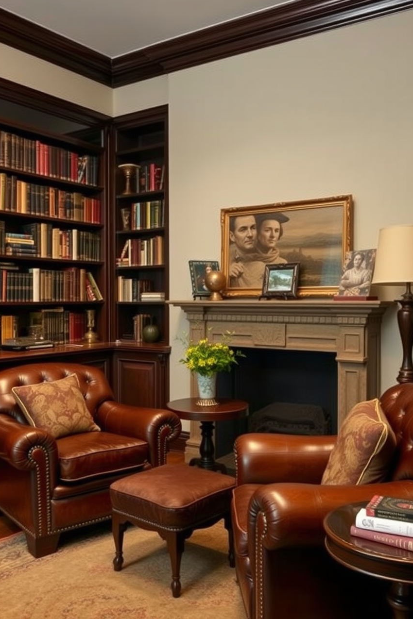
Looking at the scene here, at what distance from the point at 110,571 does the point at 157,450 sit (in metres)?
0.74

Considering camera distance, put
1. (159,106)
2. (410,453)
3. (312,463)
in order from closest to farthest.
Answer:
(410,453), (312,463), (159,106)

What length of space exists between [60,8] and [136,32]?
0.60 meters

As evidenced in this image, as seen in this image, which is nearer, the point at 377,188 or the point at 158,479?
the point at 158,479

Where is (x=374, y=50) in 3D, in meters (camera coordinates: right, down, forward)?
(1.07, -1.66, 3.72)

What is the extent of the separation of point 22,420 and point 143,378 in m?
1.73

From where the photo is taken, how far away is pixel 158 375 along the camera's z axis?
4.73 m

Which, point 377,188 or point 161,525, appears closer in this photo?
point 161,525

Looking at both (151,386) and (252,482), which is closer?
(252,482)

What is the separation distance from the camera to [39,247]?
455 centimetres

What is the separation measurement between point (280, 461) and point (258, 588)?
25.6 inches

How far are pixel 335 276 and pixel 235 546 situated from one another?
2.23m

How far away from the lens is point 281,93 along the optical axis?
4102 mm

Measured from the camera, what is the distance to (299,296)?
3.98 meters

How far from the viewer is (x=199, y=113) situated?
14.8 ft

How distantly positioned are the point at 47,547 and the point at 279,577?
1415 mm

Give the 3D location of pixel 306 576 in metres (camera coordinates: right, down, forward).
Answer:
(0.32, 0.86, 1.85)

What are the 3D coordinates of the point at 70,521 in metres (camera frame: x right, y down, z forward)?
(-0.67, 1.05, 2.83)

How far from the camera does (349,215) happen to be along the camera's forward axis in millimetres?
3796

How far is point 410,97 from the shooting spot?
3593mm

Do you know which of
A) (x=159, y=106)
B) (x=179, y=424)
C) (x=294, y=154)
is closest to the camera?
(x=179, y=424)

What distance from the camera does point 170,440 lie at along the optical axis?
3238 mm

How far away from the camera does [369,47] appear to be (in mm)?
3735
